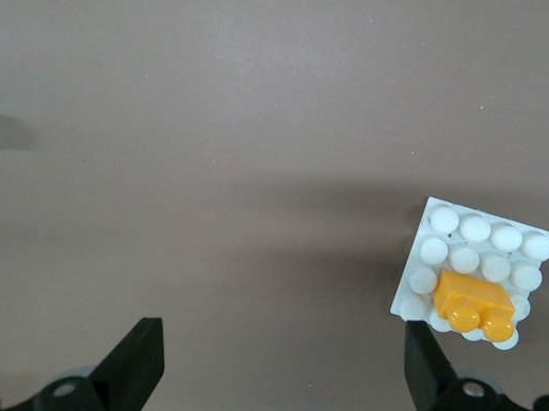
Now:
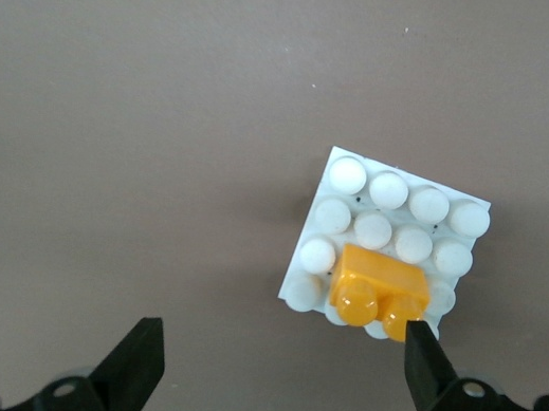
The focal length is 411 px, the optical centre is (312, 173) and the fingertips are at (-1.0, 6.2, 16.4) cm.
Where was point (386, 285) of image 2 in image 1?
[481, 301]
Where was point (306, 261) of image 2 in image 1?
[415, 285]
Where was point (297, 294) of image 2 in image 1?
[409, 310]
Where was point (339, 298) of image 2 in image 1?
[449, 313]
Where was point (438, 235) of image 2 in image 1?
[513, 258]
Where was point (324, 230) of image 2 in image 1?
[428, 262]
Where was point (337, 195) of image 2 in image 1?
[435, 234]
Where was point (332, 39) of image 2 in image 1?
[425, 117]
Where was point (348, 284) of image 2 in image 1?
[454, 302]
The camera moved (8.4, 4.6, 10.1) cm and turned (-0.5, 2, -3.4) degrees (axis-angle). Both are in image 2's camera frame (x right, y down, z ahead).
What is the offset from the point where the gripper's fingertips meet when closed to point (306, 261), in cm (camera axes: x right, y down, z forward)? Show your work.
Match in image 1: (415, 285)
Lens distortion: small
Without the rotation = (415, 285) rotated by (0.5, -2, 3.4) degrees = (393, 286)
Shift in x = 393 − 306 = 87 px
Pixels from centre = 393 − 312 = 81 px
Depth = (focal length × move right − pixels from centre × move ahead) / shift = (411 × 8.4 − 81 × 10.1) / 87 = (3452.4 − 818.1) / 87 = 2634.3 / 87 = 30.3 cm
Right of the camera = (x − centre x) × depth / focal length = (306 − 312) × 30.3 / 411 = -0.4 cm
Down from the camera = (y − centre y) × depth / focal length = (261 − 173) × 30.3 / 411 = 6.5 cm
Offset = (right, down, depth) − fingertips = (-0.4, 6.5, 30.3) − (-1.0, 6.2, 16.4) = (0.6, 0.3, 13.9) cm
Would the fingertips close on that exact spot? no
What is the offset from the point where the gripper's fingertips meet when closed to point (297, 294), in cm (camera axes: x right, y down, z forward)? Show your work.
Match in image 1: (409, 310)
Lens distortion: small
Without the rotation = (409, 310) rotated by (0.5, -2, 3.4) degrees = (386, 310)
Shift in x = 386 − 297 = 89 px
Pixels from centre = 386 − 312 = 74 px
Depth = (focal length × move right − pixels from centre × move ahead) / shift = (411 × 8.4 − 74 × 10.1) / 89 = (3452.4 − 747.4) / 89 = 2705 / 89 = 30.4 cm
Right of the camera = (x − centre x) × depth / focal length = (297 − 312) × 30.4 / 411 = -1.1 cm
Down from the camera = (y − centre y) × depth / focal length = (294 − 173) × 30.4 / 411 = 8.9 cm
Offset = (right, down, depth) − fingertips = (-1.1, 8.9, 30.4) − (-1.0, 6.2, 16.4) = (-0.1, 2.7, 14.0) cm
Would the fingertips close on that exact spot? no
